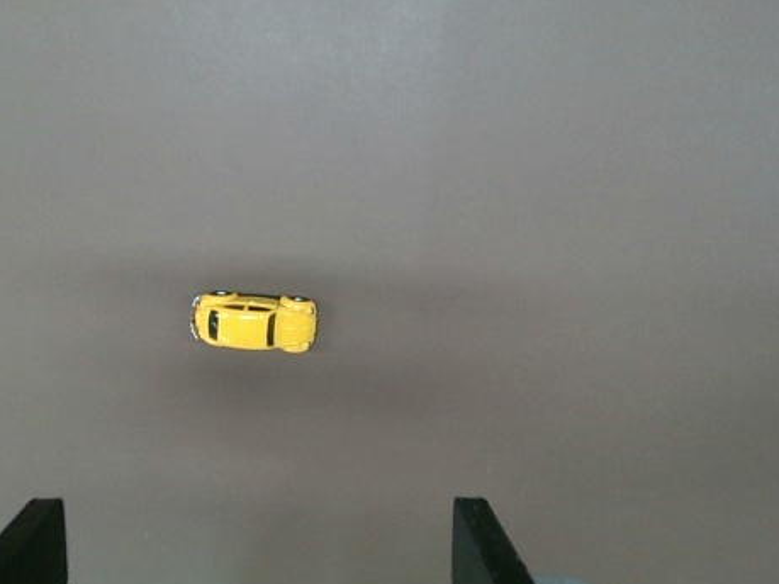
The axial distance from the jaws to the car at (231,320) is 15.5 inches.
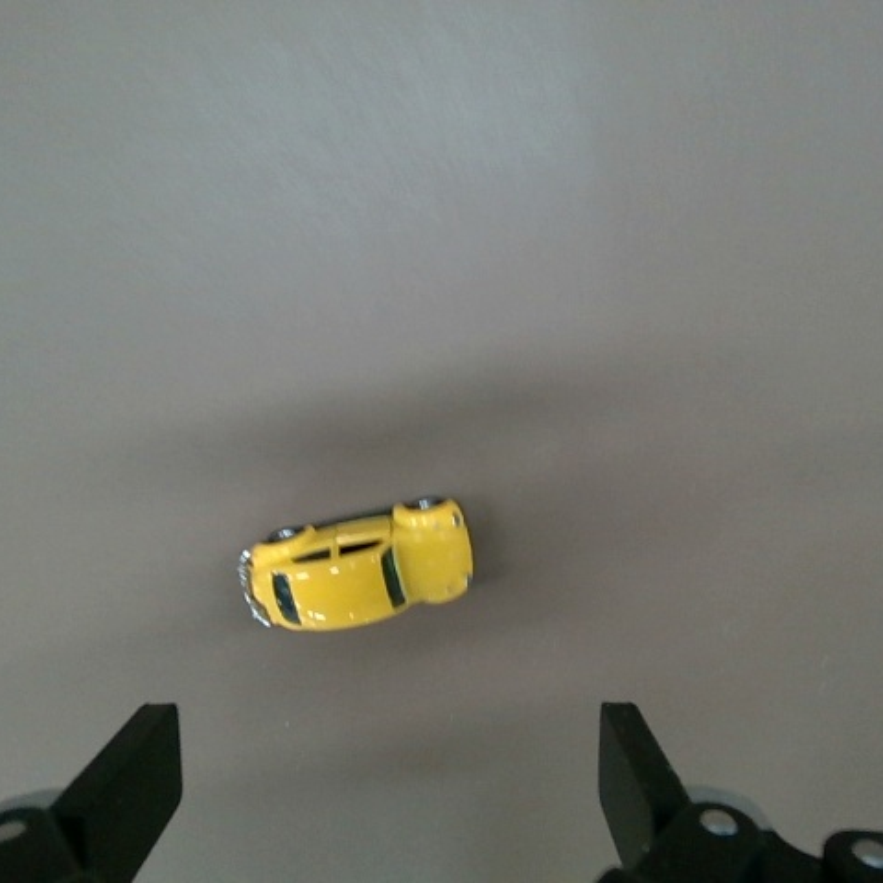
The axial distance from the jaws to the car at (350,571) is 6.0 inches.
